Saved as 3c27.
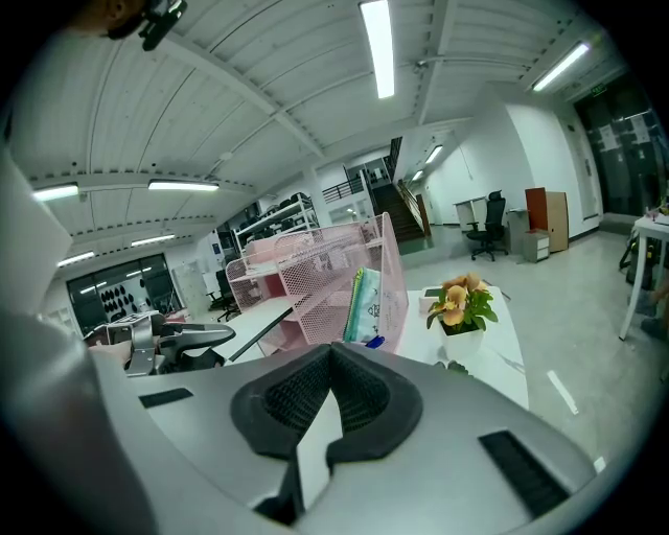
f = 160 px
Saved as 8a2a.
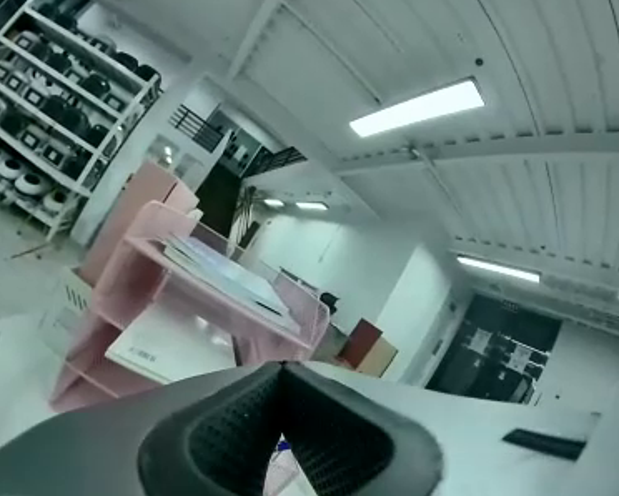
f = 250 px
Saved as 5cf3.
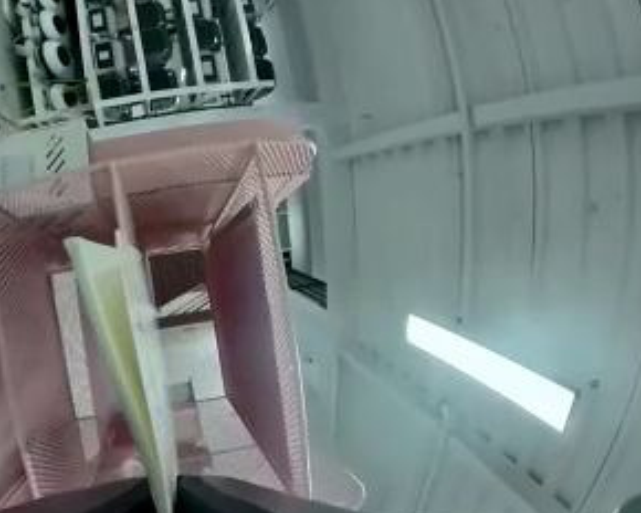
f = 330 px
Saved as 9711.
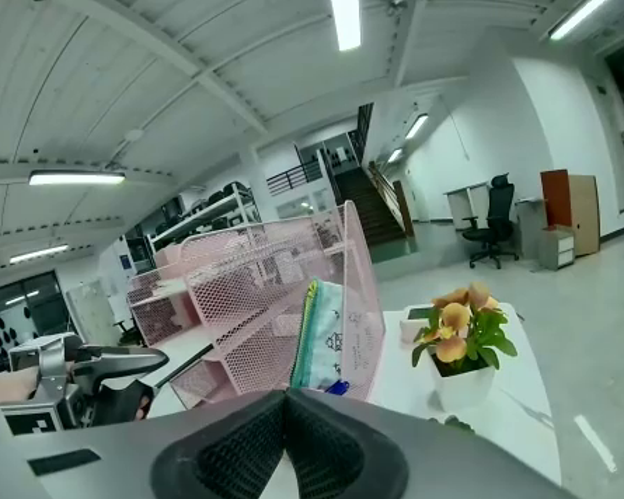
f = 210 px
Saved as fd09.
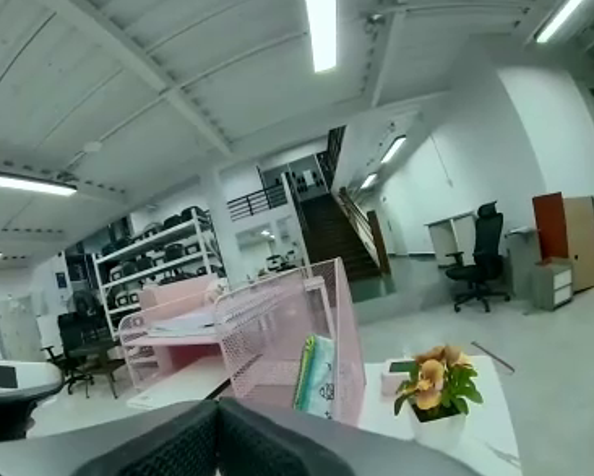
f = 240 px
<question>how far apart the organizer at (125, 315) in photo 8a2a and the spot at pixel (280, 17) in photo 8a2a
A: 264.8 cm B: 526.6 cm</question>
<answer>A</answer>
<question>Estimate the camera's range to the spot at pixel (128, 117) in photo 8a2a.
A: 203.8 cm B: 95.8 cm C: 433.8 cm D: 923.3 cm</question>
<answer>A</answer>
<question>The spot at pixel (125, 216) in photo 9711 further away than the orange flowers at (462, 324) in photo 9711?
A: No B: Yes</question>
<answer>B</answer>
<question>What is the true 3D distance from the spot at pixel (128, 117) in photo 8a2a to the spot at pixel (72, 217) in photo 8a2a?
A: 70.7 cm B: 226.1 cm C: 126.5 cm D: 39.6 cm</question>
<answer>C</answer>
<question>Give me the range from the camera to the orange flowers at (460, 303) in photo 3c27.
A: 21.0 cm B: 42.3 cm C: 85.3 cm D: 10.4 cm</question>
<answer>A</answer>
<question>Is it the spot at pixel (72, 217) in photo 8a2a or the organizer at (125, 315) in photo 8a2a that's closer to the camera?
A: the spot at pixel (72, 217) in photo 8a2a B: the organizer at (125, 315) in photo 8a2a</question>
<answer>B</answer>
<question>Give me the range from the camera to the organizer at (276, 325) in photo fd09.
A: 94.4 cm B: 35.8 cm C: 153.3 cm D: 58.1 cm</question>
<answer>B</answer>
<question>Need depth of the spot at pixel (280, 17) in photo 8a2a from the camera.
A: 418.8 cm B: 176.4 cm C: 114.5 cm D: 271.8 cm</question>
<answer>B</answer>
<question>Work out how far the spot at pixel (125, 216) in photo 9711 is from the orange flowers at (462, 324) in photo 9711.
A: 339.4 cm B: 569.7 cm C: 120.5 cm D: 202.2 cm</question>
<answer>B</answer>
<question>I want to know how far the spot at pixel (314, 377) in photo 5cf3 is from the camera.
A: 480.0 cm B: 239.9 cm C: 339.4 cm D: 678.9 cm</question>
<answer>A</answer>
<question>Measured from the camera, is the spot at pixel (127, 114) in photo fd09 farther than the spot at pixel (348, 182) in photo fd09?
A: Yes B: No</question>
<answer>B</answer>
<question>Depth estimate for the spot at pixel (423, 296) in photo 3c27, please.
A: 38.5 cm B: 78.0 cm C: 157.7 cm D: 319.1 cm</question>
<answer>A</answer>
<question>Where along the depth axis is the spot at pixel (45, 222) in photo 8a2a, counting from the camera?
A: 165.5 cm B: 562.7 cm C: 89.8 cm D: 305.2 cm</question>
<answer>A</answer>
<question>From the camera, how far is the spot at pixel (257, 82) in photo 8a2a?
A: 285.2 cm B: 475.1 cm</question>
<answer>A</answer>
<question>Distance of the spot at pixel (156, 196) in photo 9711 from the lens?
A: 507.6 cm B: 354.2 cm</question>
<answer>B</answer>
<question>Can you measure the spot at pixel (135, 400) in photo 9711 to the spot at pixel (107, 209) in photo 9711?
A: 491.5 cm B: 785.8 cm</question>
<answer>A</answer>
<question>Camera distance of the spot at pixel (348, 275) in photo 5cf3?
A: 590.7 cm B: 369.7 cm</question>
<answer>B</answer>
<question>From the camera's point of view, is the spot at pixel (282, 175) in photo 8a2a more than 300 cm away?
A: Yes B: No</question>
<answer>A</answer>
